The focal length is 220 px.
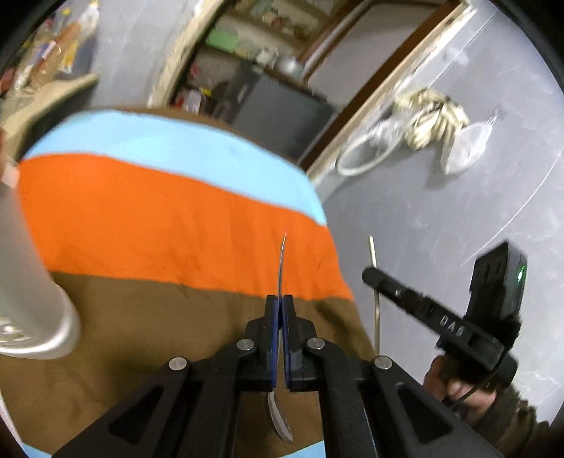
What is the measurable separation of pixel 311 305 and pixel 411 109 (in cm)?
76.9

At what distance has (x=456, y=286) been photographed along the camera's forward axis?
48.9 cm

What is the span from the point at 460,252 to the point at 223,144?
27.57 inches

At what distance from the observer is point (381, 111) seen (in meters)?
0.678

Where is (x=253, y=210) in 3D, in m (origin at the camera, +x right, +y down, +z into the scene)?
(-0.035, -0.048, 0.296)

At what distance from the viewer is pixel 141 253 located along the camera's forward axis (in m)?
0.168

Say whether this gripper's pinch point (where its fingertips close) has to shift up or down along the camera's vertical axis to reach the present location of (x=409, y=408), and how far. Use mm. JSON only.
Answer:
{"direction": "down", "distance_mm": 21}

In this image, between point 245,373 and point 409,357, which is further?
point 409,357

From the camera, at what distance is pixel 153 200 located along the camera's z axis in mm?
204

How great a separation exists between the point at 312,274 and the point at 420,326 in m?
0.548

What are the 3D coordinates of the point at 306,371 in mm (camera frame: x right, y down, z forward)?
(10, 46, 70)

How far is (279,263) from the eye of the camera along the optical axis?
26.0 centimetres

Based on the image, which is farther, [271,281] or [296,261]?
[296,261]

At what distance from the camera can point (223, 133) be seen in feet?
1.183

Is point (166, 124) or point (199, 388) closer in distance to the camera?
point (199, 388)

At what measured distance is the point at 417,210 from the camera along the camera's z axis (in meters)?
0.638

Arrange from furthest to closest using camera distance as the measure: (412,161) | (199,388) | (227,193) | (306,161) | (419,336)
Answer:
(306,161) > (412,161) > (419,336) > (227,193) > (199,388)

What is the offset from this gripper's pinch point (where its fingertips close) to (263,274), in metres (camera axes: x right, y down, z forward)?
(-0.016, -0.002, 0.110)

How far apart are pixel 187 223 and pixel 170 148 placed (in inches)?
5.40

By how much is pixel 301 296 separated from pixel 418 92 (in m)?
0.819

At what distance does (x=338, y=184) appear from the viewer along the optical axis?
37.65 inches

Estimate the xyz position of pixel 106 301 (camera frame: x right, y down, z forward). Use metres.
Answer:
(-0.137, 0.045, 0.127)

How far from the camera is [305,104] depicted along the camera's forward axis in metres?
0.968

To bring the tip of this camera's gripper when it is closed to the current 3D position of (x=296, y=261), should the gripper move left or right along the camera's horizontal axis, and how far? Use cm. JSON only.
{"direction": "right", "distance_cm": 2.3}

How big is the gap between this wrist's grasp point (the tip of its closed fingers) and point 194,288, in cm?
9.2

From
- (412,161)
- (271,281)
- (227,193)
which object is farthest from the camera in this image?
(412,161)

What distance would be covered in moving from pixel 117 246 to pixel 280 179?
0.305 m
